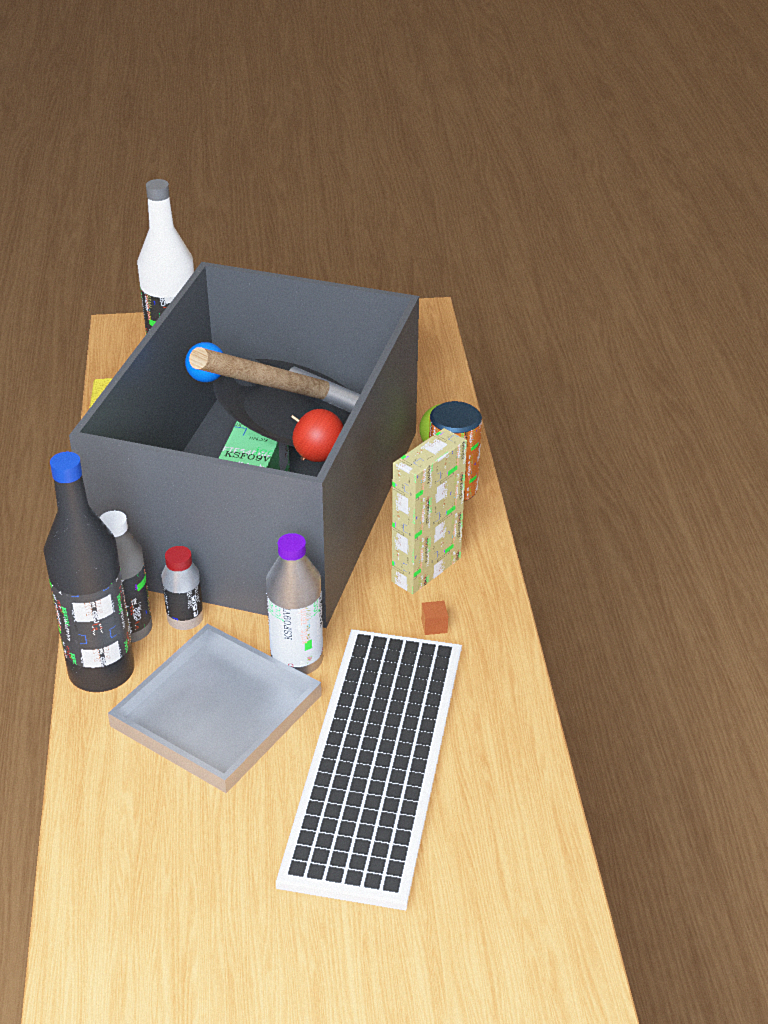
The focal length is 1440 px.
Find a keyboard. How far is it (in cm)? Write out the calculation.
Location: (372, 772)
Opposite edges: (314, 755), (433, 780)
Span in pixels = √((433 - 314)² + (780 - 755)²) = 122 px
True span ≈ 13.0 cm
Depth = focal length · true span / span in pixels = 1440 · 13.0 / 122 = 153.4 cm
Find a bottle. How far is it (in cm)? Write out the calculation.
Location: (182, 589)
Opposite edges: (163, 589), (200, 585)
Span in pixels = √((200 - 163)² + (589 - 585)²) = 37 px
True span ≈ 4.3 cm
Depth = focal length · true span / span in pixels = 1440 · 4.3 / 37 = 167.4 cm
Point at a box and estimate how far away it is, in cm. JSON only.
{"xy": [428, 510], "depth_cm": 168.2}
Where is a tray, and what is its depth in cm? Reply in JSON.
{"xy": [215, 706], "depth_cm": 160.1}
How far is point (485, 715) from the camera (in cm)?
159.7
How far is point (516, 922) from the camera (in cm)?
139.3
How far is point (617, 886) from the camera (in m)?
2.252
